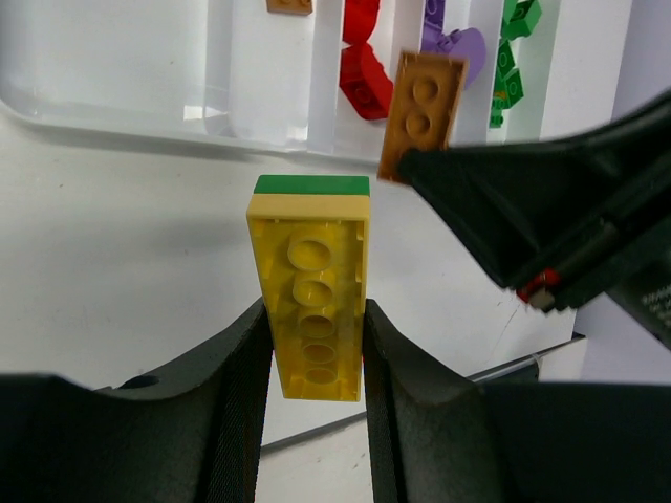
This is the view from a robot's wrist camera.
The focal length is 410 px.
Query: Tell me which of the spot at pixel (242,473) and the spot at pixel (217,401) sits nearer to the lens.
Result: The spot at pixel (217,401).
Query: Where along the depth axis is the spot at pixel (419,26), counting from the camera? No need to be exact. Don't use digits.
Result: Three hundred twenty millimetres.
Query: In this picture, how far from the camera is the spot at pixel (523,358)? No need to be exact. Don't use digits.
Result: Six hundred fourteen millimetres.
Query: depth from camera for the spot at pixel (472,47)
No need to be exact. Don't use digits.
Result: Three hundred fifty-seven millimetres.
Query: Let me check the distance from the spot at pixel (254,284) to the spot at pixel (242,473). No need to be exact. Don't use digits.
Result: Two hundred fifteen millimetres.
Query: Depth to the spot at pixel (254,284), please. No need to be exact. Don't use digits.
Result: Three hundred six millimetres.
